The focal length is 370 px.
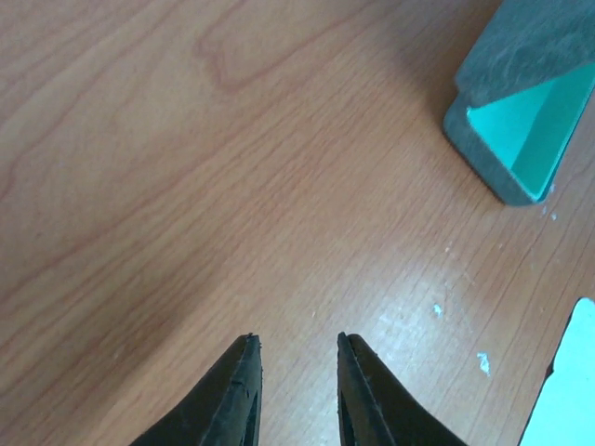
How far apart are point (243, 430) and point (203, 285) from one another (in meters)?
0.055

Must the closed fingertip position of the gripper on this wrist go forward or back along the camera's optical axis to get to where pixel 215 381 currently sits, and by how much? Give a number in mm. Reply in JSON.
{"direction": "back", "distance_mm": 26}

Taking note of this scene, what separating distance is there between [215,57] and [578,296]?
0.776ft

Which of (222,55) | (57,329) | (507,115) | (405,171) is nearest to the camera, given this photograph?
(57,329)

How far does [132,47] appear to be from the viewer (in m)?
0.126

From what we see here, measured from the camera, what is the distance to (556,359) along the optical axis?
0.644ft

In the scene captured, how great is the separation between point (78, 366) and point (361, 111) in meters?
0.144

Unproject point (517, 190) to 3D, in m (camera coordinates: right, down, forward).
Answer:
(0.111, -0.017, 0.180)

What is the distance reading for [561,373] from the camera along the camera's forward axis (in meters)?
0.197

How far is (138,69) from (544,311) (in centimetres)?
22.9

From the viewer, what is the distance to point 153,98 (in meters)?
0.127

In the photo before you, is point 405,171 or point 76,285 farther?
point 405,171

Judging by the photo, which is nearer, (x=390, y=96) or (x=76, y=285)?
(x=76, y=285)

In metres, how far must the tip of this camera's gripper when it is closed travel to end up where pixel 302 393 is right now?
0.050

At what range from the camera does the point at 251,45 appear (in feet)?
0.475

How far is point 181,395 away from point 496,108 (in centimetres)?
20.7

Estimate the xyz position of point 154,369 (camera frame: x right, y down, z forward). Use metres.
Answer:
(-0.045, 0.047, 0.117)

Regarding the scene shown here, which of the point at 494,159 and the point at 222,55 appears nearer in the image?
the point at 222,55

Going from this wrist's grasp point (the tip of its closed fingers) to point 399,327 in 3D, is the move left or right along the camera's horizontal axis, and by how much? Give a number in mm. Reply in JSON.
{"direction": "right", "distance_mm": 44}

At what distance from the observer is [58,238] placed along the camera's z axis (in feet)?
0.362

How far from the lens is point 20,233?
0.350ft

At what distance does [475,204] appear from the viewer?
0.185 metres

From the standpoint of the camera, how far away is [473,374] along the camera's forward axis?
171mm

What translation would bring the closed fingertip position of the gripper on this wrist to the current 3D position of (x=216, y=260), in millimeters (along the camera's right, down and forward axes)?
(-29, -22, 34)

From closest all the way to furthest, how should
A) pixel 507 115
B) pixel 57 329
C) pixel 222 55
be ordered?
1. pixel 57 329
2. pixel 222 55
3. pixel 507 115

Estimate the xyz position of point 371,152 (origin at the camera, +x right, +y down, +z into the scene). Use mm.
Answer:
(34, -32, 162)

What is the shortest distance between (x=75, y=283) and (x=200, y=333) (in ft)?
0.137
